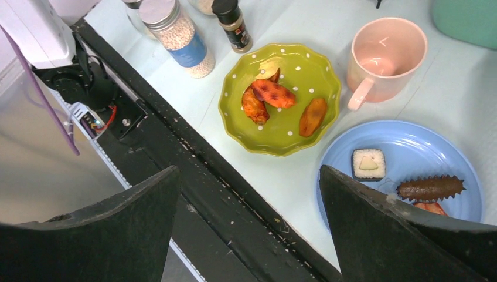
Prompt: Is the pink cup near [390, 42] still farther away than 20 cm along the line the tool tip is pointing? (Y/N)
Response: Y

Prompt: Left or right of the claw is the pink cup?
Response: right

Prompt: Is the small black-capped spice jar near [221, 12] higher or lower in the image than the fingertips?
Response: higher

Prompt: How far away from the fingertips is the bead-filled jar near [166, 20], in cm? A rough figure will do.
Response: 29 cm

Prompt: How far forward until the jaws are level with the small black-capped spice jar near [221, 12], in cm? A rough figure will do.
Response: 30 cm

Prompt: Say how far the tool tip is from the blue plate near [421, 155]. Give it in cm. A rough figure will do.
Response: 31 cm

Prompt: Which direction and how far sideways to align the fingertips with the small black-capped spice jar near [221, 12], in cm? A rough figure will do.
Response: left 4 cm

